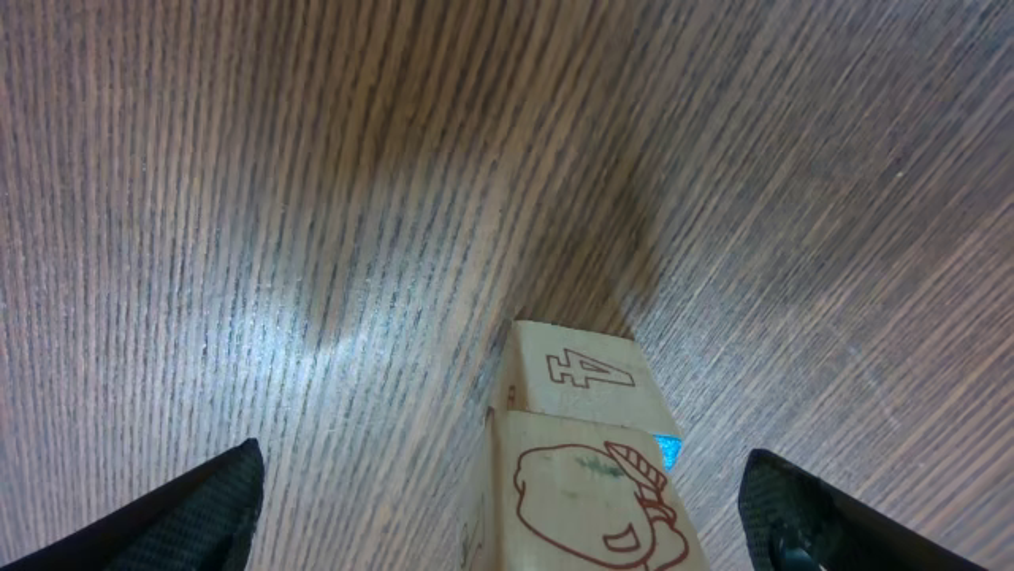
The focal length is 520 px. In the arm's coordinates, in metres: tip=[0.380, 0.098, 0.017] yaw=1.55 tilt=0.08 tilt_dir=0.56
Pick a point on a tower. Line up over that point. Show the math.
Tower: pixel (580, 460)
Where the gripper would land: (496, 382)
Gap right in the picture ≈ 0.012 m
Gap up in the picture ≈ 0.015 m, after correcting for the viewing angle (in raw pixels, the point is below the landing spot)
Picture right, in the arm's axes = (cos(yaw), sin(yaw)) = (cos(1.55), sin(1.55)) = (0.021, 1.000)
Picture up, in the arm's axes = (-sin(yaw), cos(yaw)) = (-1.000, 0.021)
Move = gap right × picture right + gap up × picture up = 0.012 × (0.021, 1.000) + 0.015 × (-1.000, 0.021) = (-0.015, 0.012) m
Target = tip + move = (0.380, 0.098) + (-0.015, 0.012) = (0.365, 0.110) m
Length of the move = √((-0.015)² + 0.012²) = 0.019 m
Lined up before the move (within 0.02 m)? 0.019 < 0.02, so yes
